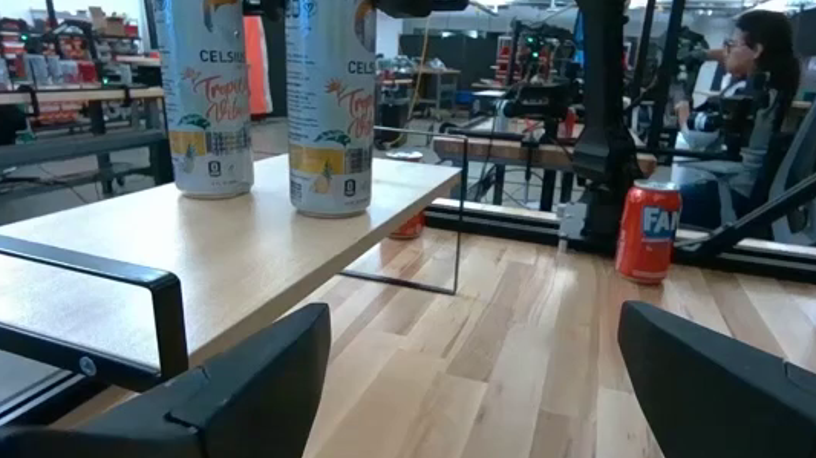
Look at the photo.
**Suppose the lens faces south horizontally: is the lid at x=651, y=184 more to the east or west of the image centre?**
West.

**Should the camera swing right or left to bring the lid toward the centre of the view?**
Right.

